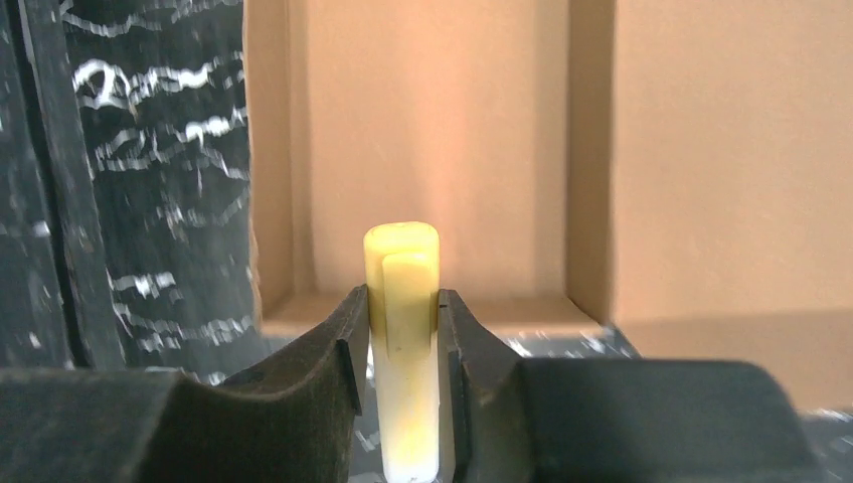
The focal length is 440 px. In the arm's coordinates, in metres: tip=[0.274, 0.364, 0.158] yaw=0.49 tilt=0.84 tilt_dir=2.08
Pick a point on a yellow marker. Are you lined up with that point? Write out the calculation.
Yellow marker: pixel (400, 244)
Where the gripper would land if lowered straight down: (404, 297)
Error right in the picture ≈ 0.001 m
Error up in the picture ≈ 0.019 m
Picture right, in the arm's axes = (cos(yaw), sin(yaw)) = (cos(0.49), sin(0.49)) = (0.882, 0.471)
Picture up, in the arm's axes = (-sin(yaw), cos(yaw)) = (-0.471, 0.882)
Move = error right · picture right + error up · picture up = 0.001 · (0.882, 0.471) + 0.019 · (-0.471, 0.882) = (-0.008, 0.017) m
Goal = tip + move = (0.274, 0.364) + (-0.008, 0.017) = (0.266, 0.381) m
Length of the move = √((-0.008)² + 0.017²) = 0.019 m
Lined up (within 0.02 m)? 0.019 < 0.02, so yes
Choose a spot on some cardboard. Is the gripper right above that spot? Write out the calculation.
Cardboard: pixel (612, 140)
Where the gripper would land if lowered straight down: (404, 297)
Error right in the picture ≈ 0.101 m
Error up in the picture ≈ 0.068 m
Picture right, in the arm's axes = (cos(yaw), sin(yaw)) = (cos(0.49), sin(0.49)) = (0.882, 0.471)
Picture up, in the arm's axes = (-sin(yaw), cos(yaw)) = (-0.471, 0.882)
Move = error right · picture right + error up · picture up = 0.101 · (0.882, 0.471) + 0.068 · (-0.471, 0.882) = (0.057, 0.108) m
Goal = tip + move = (0.274, 0.364) + (0.057, 0.108) = (0.331, 0.472) m
Length of the move = √(0.057² + 0.108²) = 0.122 m
Lined up (within 0.02 m)? 0.122 ≥ 0.02, so no
